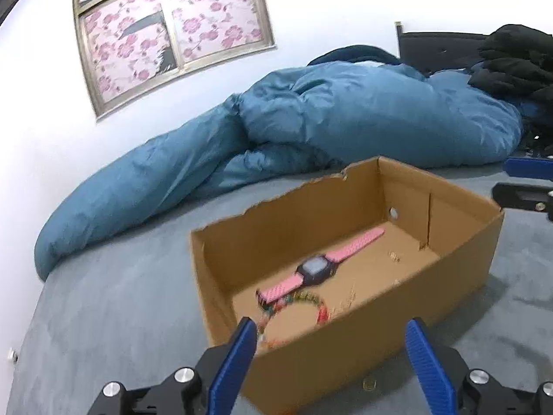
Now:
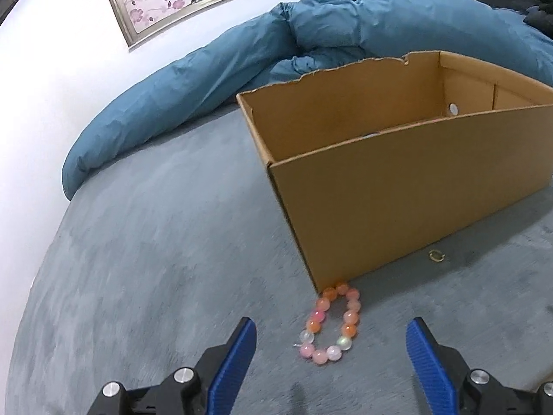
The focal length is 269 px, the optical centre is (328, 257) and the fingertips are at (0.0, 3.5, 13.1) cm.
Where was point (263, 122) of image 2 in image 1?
[213, 258]
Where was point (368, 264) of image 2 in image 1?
[310, 400]
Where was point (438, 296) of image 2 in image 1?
out of view
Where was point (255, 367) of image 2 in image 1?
out of view
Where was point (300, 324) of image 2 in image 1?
out of view
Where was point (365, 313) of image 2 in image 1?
out of view
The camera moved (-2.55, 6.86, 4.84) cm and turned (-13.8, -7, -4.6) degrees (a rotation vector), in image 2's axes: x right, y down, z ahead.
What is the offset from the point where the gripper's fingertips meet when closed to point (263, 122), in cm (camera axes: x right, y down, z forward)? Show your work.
Match in image 1: (213, 258)
Lens distortion: too large to triangulate
Depth: about 28.9 cm
Right of the camera: about -7.8 cm
Down from the camera: about -16.2 cm
From the fingertips = (right, down, depth) - fingertips = (-7.8, -16.2, 28.9) - (0.0, 3.5, 13.1) = (-7.8, -19.7, 15.8) cm
Is that point where the fingertips would close? no
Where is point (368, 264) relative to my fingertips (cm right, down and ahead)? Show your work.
Match in image 1: (310, 400)
Lens distortion: too large to triangulate
Depth: about 19.8 cm
Right of the camera = (x - centre x) * depth / focal length = (368 - 328) * 19.8 / 269 = 2.9 cm
Down from the camera = (y - centre y) * depth / focal length = (264 - 257) * 19.8 / 269 = 0.5 cm
From the fingertips = (right, down, depth) - fingertips = (2.9, 0.5, 19.8) - (0.0, 3.5, 13.1) = (2.9, -3.0, 6.7) cm
Is that point where the fingertips would close? no
